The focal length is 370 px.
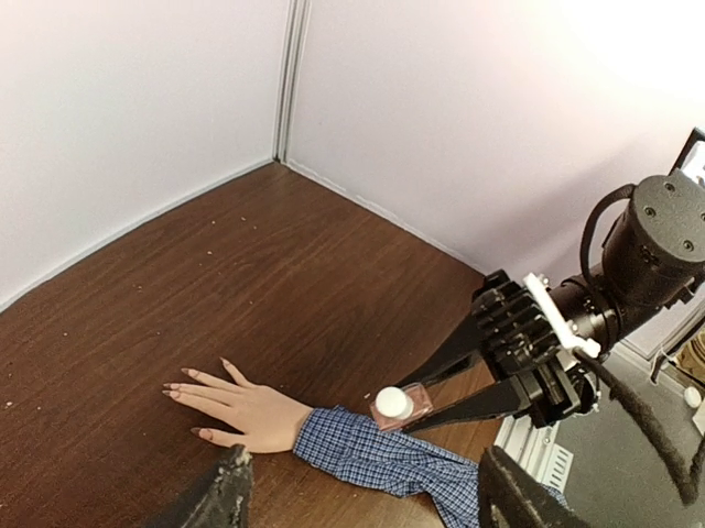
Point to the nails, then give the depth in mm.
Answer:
[167,393], 379 mm

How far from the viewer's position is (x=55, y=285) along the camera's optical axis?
0.478 m

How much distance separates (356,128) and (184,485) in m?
0.726

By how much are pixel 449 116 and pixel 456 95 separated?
0.141 feet

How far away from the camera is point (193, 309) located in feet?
1.692

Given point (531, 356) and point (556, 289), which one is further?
point (556, 289)

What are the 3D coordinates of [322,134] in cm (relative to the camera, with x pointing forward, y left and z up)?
(82.3, 9.4, 32.8)

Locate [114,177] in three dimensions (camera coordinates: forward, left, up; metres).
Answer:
(0.546, 0.443, 0.173)

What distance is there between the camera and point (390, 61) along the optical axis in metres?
0.642

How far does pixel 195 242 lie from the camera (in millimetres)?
616

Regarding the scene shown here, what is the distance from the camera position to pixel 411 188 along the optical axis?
76.3 cm

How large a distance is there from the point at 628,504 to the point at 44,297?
3.216ft

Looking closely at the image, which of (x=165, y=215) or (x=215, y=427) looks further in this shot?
(x=165, y=215)

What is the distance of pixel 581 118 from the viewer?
0.502 meters

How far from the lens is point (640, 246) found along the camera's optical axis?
15.5 centimetres

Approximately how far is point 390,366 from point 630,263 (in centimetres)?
38.9

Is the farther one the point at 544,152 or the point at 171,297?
the point at 544,152

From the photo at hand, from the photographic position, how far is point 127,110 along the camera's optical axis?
50.3 centimetres

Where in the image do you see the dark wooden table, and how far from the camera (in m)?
(275, 264), 0.618 m
